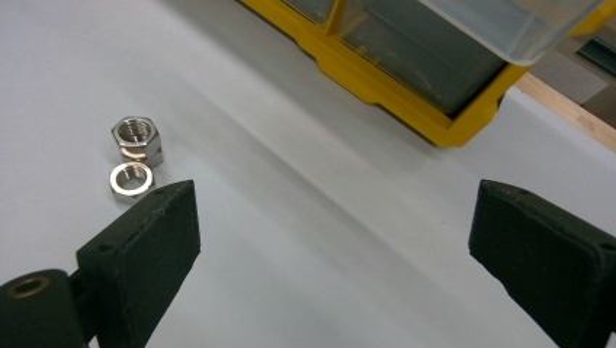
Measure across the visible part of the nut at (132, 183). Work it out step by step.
Actual size ≈ 2.1 cm
Endpoints: (111, 183), (154, 183)
Apparent size = 154 - 111 = 43 px
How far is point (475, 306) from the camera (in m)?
0.190
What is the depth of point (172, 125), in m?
0.201
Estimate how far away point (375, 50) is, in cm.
24.1
